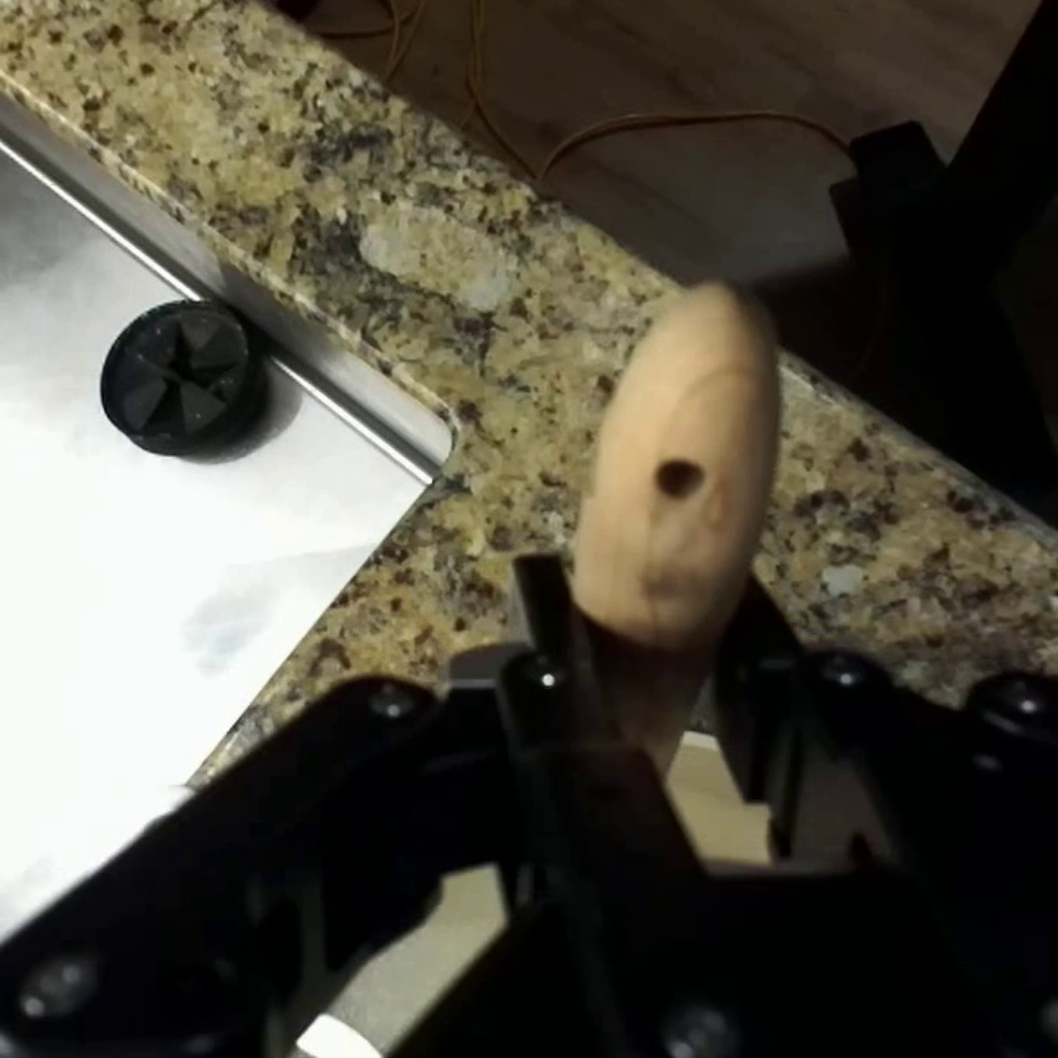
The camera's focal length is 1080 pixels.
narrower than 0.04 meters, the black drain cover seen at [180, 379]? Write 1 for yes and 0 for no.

0

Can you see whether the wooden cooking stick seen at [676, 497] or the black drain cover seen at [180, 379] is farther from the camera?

black drain cover

